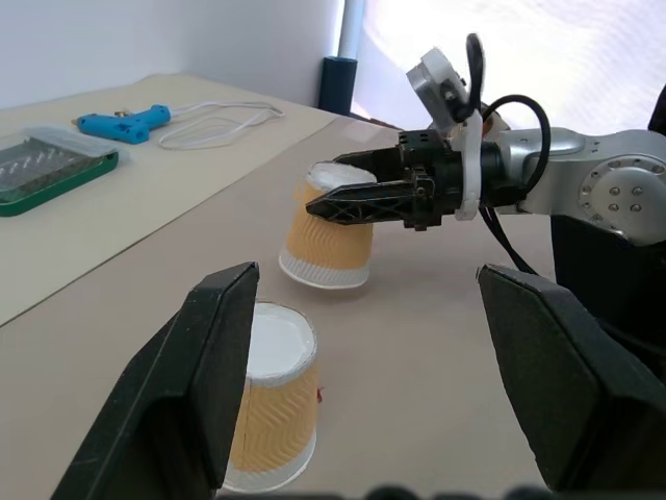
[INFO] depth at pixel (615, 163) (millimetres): 269
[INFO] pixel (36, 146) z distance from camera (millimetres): 485
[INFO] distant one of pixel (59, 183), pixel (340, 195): pixel (59, 183)
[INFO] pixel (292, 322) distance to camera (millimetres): 223
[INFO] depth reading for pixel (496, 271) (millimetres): 94
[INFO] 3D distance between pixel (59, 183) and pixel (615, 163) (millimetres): 517
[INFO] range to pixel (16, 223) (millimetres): 397
